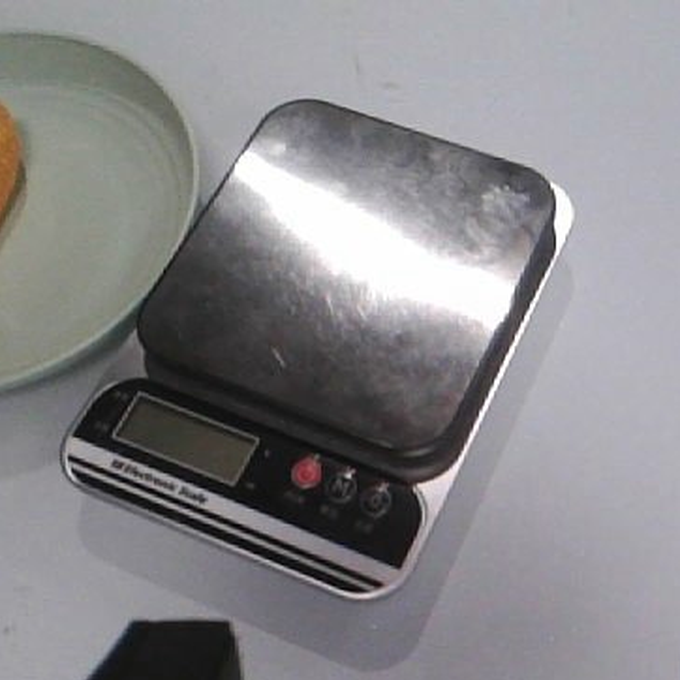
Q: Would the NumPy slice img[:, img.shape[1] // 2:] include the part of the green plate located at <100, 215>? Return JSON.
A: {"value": "no"}
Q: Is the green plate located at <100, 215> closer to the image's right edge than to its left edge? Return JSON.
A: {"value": "no"}
